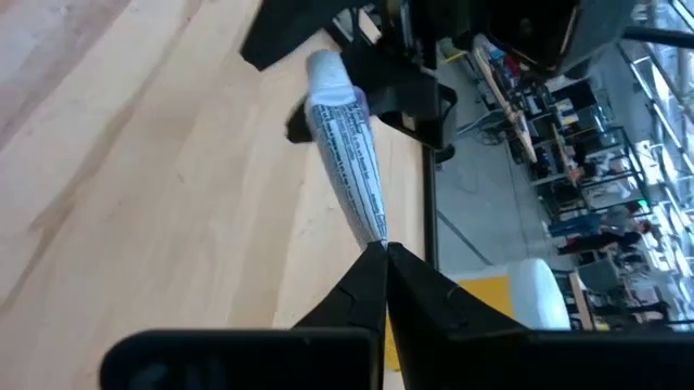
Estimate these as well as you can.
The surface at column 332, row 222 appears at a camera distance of 18 in.
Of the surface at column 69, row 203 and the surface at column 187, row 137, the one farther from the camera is the surface at column 187, row 137.
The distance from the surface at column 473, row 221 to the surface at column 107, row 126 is 140 in.
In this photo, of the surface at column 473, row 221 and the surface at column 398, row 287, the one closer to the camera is the surface at column 398, row 287.
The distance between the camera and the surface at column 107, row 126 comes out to 11 in.
